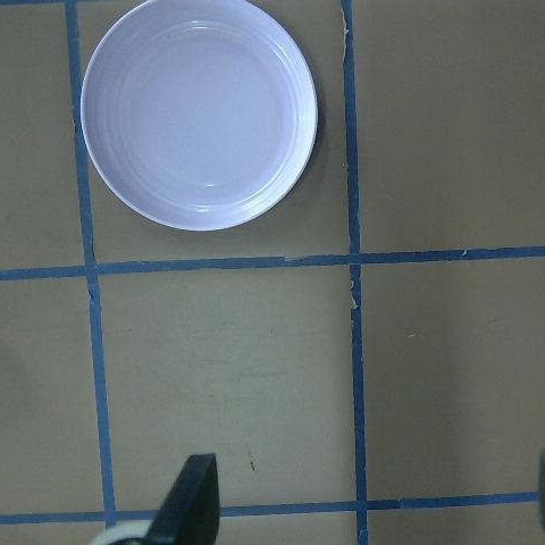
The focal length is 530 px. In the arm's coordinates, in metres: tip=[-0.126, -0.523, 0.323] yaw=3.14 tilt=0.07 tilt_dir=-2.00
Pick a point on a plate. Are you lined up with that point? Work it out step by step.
Plate: pixel (199, 97)
Where the gripper would land: (340, 318)
Error right in the picture ≈ -0.122 m
Error up in the picture ≈ 0.203 m
Picture right, in the arm's axes = (cos(yaw), sin(yaw)) = (cos(3.14), sin(3.14)) = (-1.000, 0.002)
Picture up, in the arm's axes = (-sin(yaw), cos(yaw)) = (-0.002, -1.000)
Move = error right · picture right + error up · picture up = -0.122 · (-1.000, 0.002) + 0.203 · (-0.002, -1.000) = (0.122, -0.203) m
Goal = tip + move = (-0.126, -0.523) + (0.122, -0.203) = (-0.004, -0.726) m
Distance to move = √(0.122² + (-0.203)²) = 0.237 m
Lined up (within 0.02 m)? 0.237 ≥ 0.02, so no
